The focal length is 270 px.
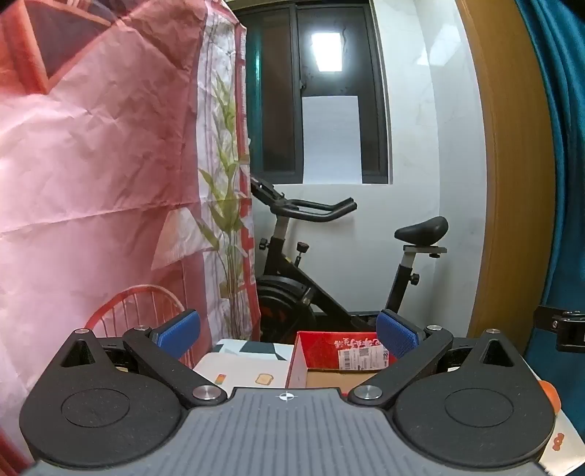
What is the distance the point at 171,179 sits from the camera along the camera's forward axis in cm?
57.0

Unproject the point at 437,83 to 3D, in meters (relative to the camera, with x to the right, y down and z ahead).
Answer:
(0.784, -0.853, 1.074)

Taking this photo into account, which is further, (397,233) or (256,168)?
(256,168)

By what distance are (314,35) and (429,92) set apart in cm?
81.7

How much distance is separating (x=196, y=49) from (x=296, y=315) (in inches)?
44.19

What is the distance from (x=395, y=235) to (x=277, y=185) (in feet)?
2.30

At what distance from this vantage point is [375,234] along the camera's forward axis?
1.40 m

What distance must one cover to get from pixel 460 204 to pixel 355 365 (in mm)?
852

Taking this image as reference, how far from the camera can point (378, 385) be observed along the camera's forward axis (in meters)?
0.06

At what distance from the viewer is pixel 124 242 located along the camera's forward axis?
0.43 m

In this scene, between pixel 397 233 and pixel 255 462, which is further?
pixel 397 233

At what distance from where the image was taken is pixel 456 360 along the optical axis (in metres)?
0.08

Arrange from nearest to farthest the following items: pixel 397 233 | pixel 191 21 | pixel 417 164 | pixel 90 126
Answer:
pixel 90 126 → pixel 191 21 → pixel 397 233 → pixel 417 164

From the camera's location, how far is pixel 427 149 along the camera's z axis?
4.082 feet

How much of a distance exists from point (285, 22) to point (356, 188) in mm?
1283

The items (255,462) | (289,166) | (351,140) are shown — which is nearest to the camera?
(255,462)

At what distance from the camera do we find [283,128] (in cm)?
156.5

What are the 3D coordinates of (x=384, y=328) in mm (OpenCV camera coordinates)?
(48, 40, 125)

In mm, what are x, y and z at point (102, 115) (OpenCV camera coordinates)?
(-308, -220, 340)

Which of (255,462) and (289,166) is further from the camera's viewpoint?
(289,166)

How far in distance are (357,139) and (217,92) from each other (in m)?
0.95

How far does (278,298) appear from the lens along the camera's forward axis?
4.085ft

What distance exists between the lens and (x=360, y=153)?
146.6 centimetres
